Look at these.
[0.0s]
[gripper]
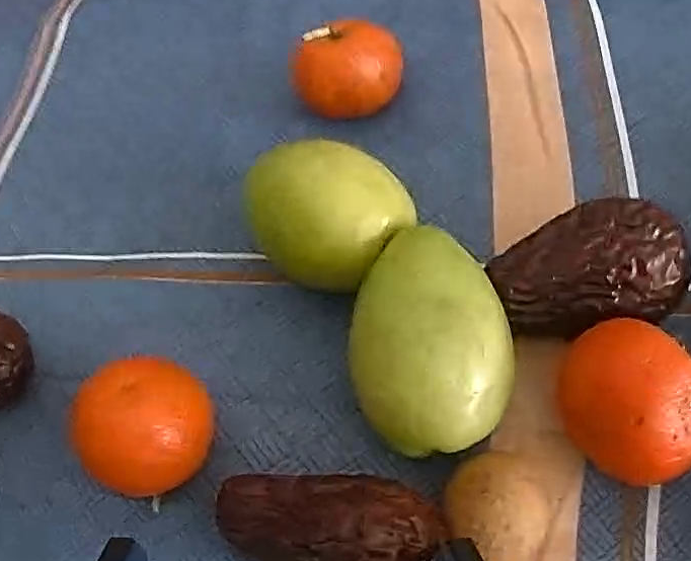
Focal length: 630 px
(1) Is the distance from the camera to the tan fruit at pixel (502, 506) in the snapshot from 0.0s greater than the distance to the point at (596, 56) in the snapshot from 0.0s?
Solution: No.
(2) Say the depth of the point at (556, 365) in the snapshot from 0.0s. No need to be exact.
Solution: ~161 millimeters.
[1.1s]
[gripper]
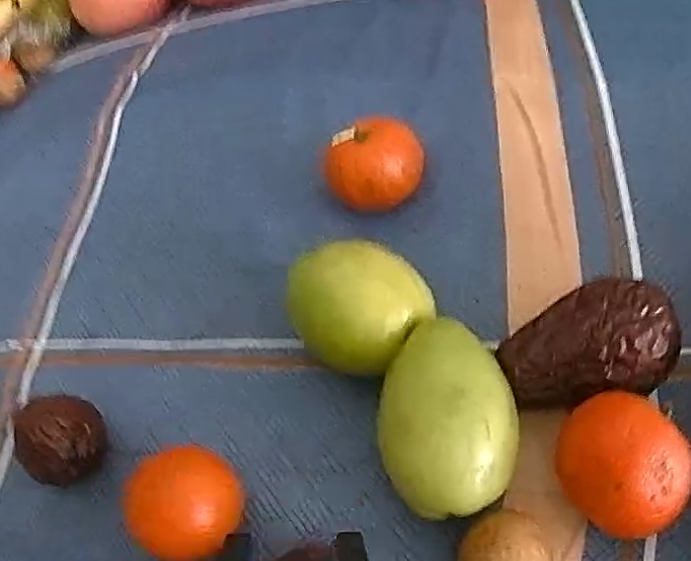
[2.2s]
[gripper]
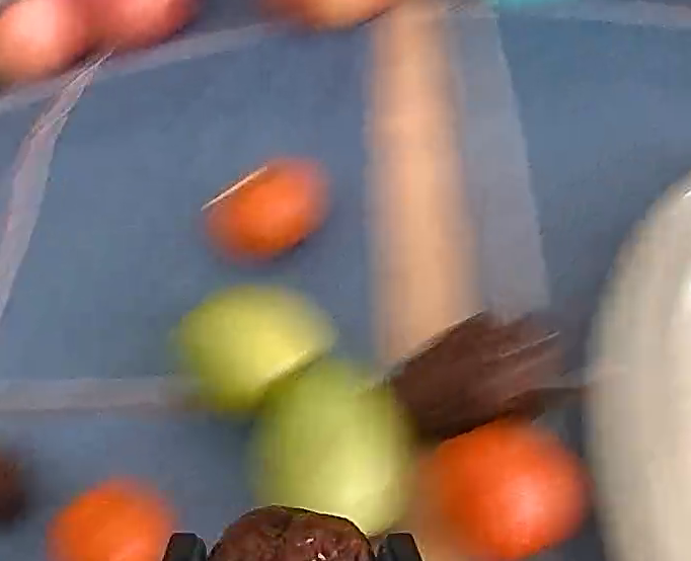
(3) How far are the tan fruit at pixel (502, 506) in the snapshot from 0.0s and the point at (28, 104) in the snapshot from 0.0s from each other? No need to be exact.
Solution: ~256 millimeters.
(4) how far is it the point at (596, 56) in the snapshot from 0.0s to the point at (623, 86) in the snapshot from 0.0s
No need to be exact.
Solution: ~17 millimeters.
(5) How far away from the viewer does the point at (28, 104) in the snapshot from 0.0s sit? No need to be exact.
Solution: ~254 millimeters.
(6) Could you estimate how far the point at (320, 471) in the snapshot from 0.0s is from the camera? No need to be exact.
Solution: ~155 millimeters.
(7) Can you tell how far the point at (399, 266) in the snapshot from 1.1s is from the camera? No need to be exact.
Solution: ~190 millimeters.
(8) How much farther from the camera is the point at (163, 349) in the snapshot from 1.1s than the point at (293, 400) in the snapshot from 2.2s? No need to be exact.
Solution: 57 millimeters.
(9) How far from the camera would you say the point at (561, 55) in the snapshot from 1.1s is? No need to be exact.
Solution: ~262 millimeters.
